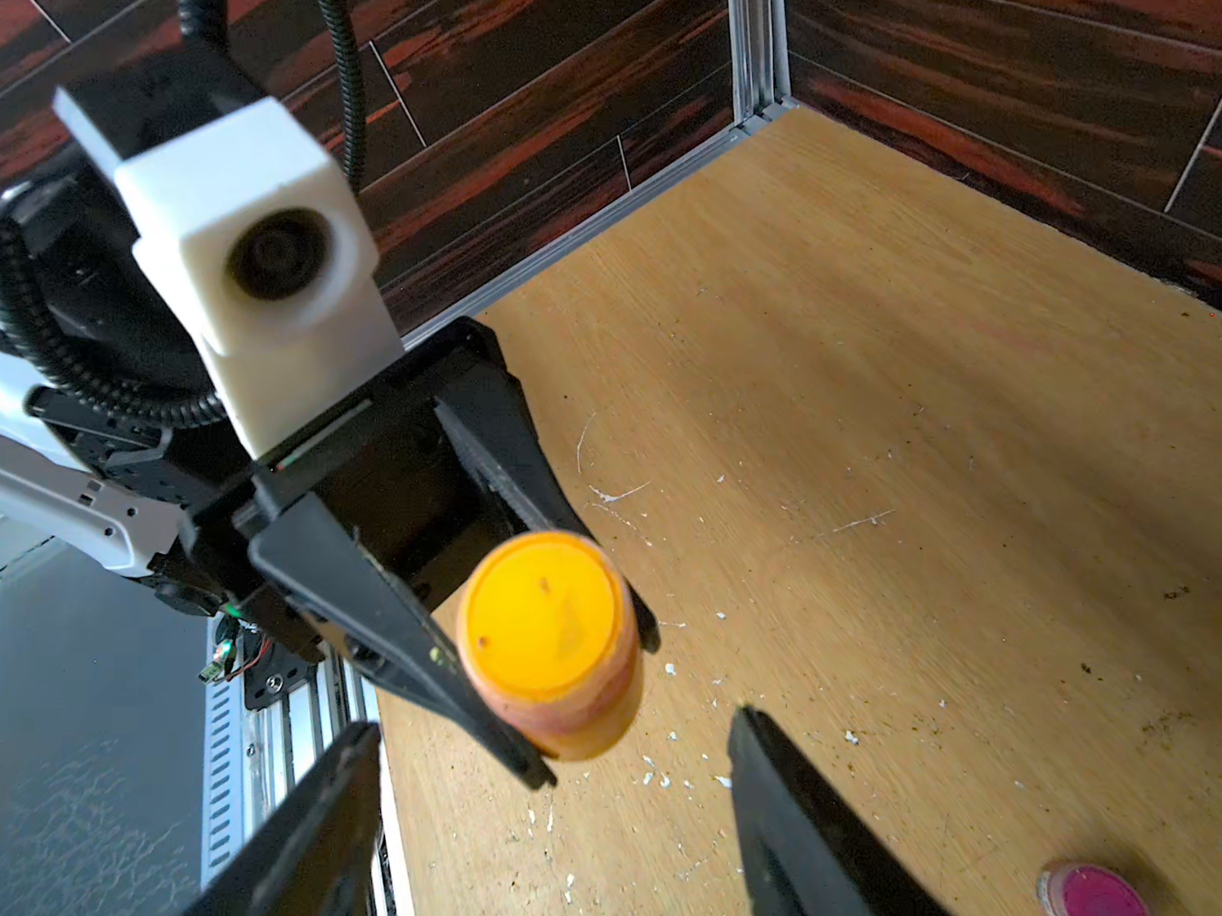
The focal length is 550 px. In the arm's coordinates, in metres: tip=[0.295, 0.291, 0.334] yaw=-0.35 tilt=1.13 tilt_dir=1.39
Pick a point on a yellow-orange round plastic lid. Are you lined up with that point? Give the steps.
Yellow-orange round plastic lid: at (545, 588)
Going straight down, the gripper lands at: (561, 754)
Error right in the picture ≈ 0.001 m
Error up in the picture ≈ 0.025 m
Picture right, in the arm's axes = (cos(yaw), sin(yaw)) = (cos(-0.35), sin(-0.35)) = (0.939, -0.343)
Picture up, in the arm's axes = (-sin(yaw), cos(yaw)) = (0.343, 0.939)
Move = error right · picture right + error up · picture up = 0.001 · (0.939, -0.343) + 0.025 · (0.343, 0.939) = (0.010, 0.023) m
New position = tip + move = (0.295, 0.291) + (0.010, 0.023) = (0.305, 0.314) m
Length of the move = √(0.010² + 0.023²) = 0.025 m
Lined up (within 0.02 m)? 0.025 ≥ 0.02, so no
